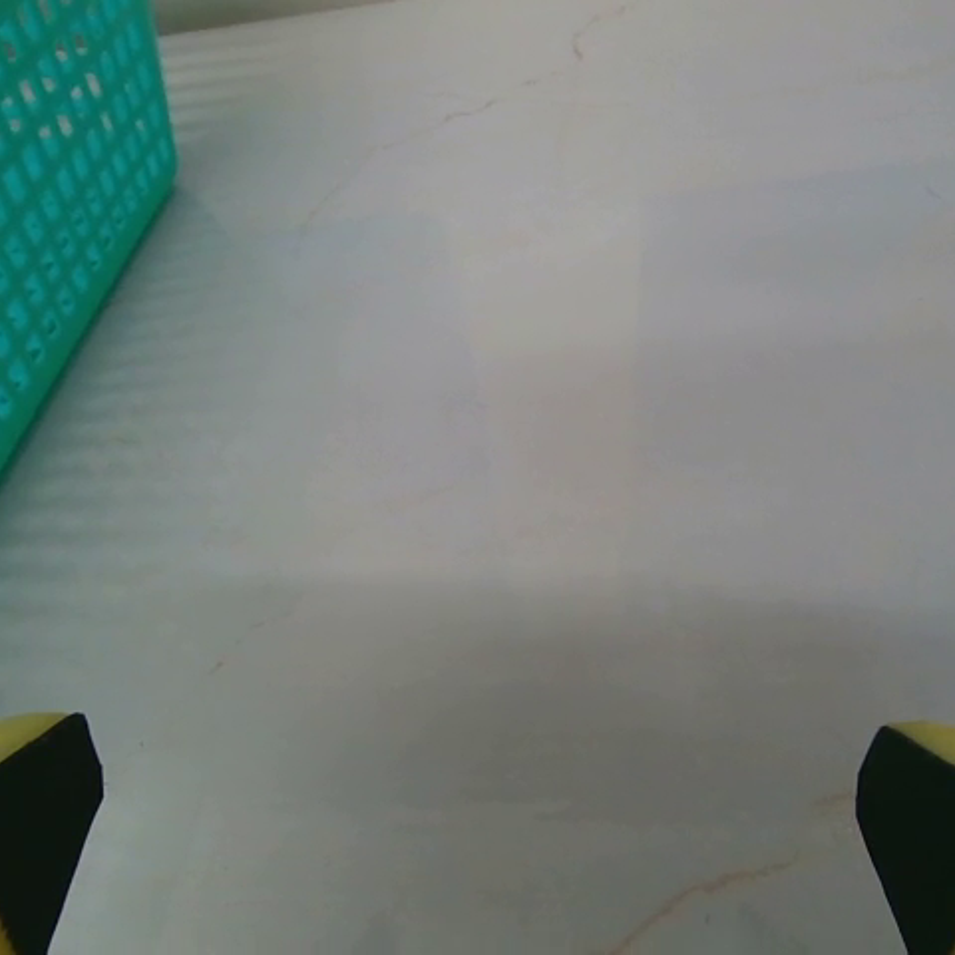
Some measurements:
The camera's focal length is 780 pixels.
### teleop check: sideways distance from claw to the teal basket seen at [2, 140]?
left: 121 millimetres

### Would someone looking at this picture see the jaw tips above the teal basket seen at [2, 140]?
no

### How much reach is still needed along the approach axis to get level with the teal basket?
146 millimetres

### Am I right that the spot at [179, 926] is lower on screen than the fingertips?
yes

